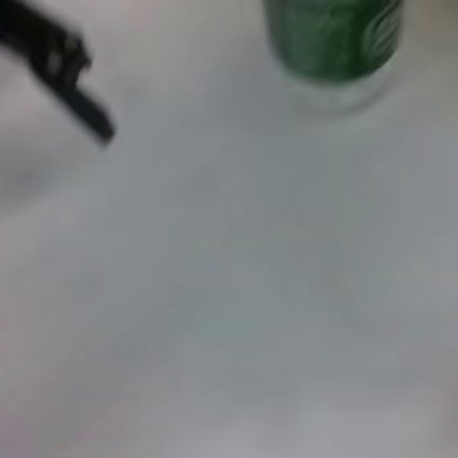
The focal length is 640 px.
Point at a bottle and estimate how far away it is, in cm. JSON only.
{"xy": [336, 47], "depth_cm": 25.1}
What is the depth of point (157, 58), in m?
0.33
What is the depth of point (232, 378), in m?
0.27
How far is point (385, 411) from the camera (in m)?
0.26
